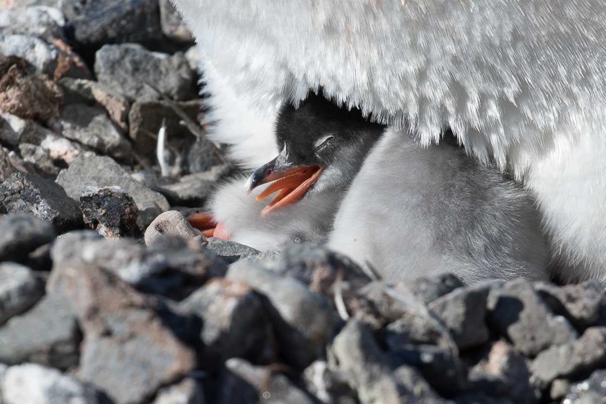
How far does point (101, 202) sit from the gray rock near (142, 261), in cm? About 22.5cm.
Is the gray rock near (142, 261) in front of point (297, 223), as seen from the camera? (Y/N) Y.
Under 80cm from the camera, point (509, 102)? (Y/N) Y.
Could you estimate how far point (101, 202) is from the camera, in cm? About 68.7cm.
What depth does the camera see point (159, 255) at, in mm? About 476mm.
